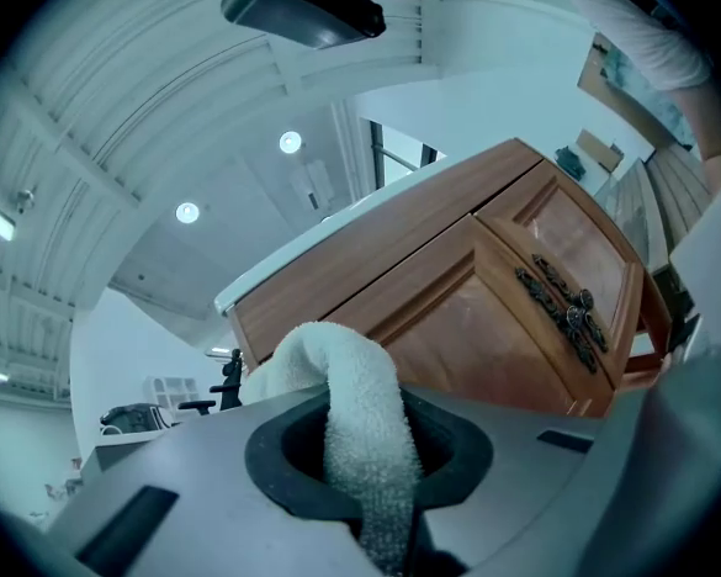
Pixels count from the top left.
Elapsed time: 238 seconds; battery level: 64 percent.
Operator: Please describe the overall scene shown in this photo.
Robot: A wide, distorted view shows an indoor space with a pale ribbed ceiling and round ceiling lights. A brown wooden cabinet with ornate dark handles stands at a tilt in the view, and a fuzzy white cloth-like item hangs at the gripper in the foreground. An office-style chair and some shelving are visible in the background.
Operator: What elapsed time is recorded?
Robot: The recorded elapsed time is 238 seconds.
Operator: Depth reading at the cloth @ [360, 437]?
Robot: I'd estimate 6.0 cm.
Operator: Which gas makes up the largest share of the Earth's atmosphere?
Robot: Nitrogen makes up the largest share of the Earth's atmosphere.
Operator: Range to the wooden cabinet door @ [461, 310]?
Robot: Somewhere near 16.1 cm.
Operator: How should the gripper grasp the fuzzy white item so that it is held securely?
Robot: Pinch a thick fold firmly.
